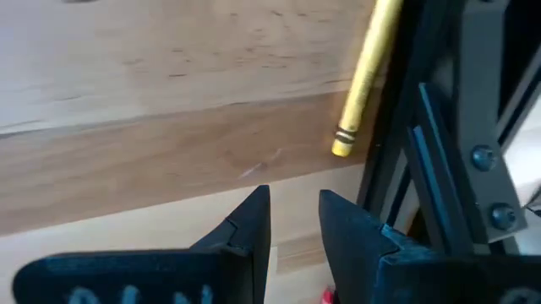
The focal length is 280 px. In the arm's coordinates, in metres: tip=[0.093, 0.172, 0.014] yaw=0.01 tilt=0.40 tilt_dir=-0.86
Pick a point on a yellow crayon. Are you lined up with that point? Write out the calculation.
Yellow crayon: at (385, 12)
Going straight down, the gripper lands at: (281, 157)
Error right in the image ≈ 0.040 m
Error up in the image ≈ 0.061 m
Image right, in the arm's axes = (cos(yaw), sin(yaw)) = (cos(0.01), sin(0.01)) = (1.000, 0.010)
Image up, in the arm's axes = (-sin(yaw), cos(yaw)) = (-0.010, 1.000)
Move = error right × image right + error up × image up = 0.040 × (1.000, 0.010) + 0.061 × (-0.010, 1.000) = (0.039, 0.061) m
Target = tip + move = (0.093, 0.172) + (0.039, 0.061) = (0.132, 0.233) m
Distance to move = √(0.039² + 0.061²) = 0.072 m
Lined up (within 0.02 m)? 0.072 ≥ 0.02, so no
